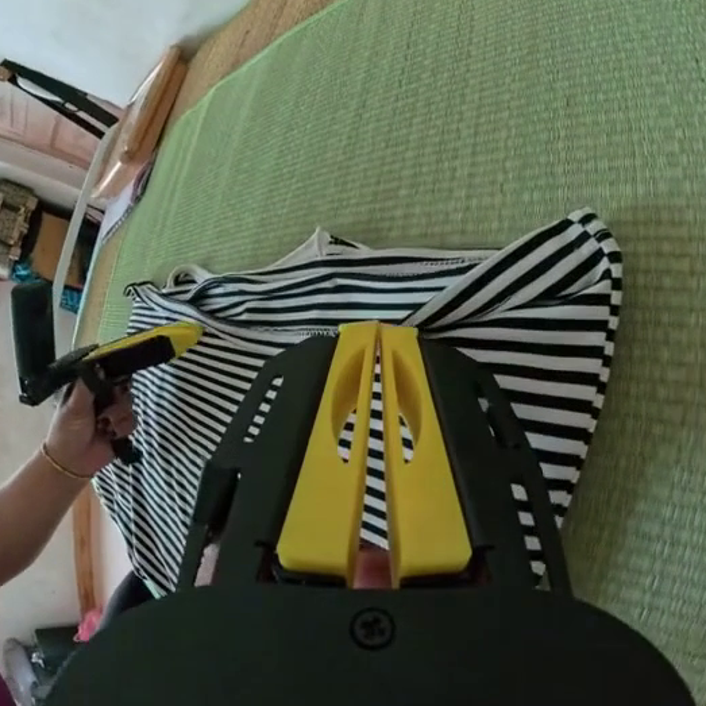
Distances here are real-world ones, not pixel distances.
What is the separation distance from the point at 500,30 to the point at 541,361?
0.286 meters

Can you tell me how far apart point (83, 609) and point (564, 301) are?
17.329 feet

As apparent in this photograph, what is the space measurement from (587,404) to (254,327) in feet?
0.971

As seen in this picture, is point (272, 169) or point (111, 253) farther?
point (111, 253)

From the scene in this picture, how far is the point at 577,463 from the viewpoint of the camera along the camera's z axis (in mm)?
154

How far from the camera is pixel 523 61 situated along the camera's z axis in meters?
0.218

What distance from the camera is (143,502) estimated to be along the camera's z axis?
47.6 cm

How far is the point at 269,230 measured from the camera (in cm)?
39.9

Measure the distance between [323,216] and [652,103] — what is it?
28.3cm

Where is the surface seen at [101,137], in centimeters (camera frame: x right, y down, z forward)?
(-110.8, -91.8, 127.5)

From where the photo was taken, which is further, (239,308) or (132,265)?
(132,265)

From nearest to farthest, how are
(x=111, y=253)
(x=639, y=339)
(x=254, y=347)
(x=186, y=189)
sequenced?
(x=639, y=339), (x=254, y=347), (x=186, y=189), (x=111, y=253)

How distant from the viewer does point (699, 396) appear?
0.436ft

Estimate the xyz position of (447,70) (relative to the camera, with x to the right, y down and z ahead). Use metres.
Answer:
(0.080, -0.245, 0.267)

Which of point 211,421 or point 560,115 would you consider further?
point 211,421

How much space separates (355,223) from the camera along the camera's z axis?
0.310m

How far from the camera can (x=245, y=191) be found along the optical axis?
0.458 metres

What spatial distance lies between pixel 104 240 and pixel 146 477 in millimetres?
931

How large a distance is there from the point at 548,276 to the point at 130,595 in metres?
0.669

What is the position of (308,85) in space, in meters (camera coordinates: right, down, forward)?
(-0.061, -0.338, 0.408)

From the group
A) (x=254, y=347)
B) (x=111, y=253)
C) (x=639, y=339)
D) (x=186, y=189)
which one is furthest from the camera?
(x=111, y=253)

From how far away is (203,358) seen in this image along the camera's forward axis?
1.378 feet

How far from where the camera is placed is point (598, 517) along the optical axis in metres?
0.157
